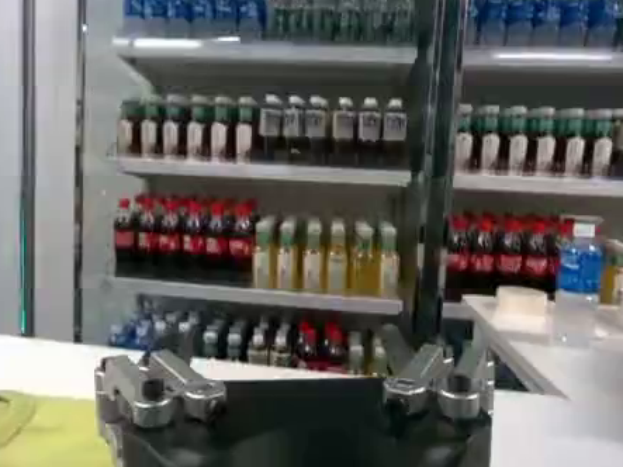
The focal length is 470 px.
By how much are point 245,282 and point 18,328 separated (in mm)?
1324

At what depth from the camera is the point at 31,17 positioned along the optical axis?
1.856 metres

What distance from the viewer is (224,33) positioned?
1378mm

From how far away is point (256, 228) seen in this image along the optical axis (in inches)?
53.39

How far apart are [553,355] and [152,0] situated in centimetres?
138.4

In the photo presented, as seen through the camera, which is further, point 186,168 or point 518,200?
point 518,200

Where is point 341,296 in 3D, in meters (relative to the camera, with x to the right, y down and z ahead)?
(0.080, 0.175, 1.313)

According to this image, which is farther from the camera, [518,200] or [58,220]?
[58,220]

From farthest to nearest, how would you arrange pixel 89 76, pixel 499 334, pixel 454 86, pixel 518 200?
pixel 89 76 → pixel 518 200 → pixel 454 86 → pixel 499 334

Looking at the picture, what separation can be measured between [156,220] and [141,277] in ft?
0.576

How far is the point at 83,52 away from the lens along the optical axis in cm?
130.2

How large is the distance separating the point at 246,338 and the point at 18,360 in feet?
2.854

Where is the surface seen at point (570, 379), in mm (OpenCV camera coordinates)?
(354, 199, 656)

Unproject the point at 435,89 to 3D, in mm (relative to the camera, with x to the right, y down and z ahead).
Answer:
(299, -350, 1160)

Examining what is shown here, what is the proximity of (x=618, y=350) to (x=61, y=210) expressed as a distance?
198.0 centimetres

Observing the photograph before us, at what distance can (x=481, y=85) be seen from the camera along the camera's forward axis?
4.682 ft

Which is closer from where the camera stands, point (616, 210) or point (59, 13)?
point (616, 210)

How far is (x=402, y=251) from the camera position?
4.330ft

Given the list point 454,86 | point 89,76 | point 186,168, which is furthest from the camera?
point 89,76

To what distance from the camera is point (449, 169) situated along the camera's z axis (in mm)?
1175

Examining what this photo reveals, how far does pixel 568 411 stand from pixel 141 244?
1141 millimetres

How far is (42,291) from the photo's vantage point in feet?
6.496

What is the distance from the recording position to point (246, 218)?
1356 mm
